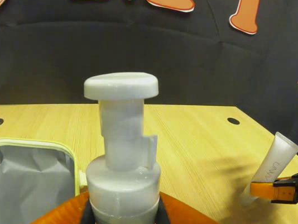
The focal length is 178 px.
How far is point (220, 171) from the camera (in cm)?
41.2
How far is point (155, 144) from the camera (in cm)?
9.6
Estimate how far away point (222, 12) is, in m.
0.460
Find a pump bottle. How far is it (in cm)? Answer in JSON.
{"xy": [122, 178], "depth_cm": 9.5}
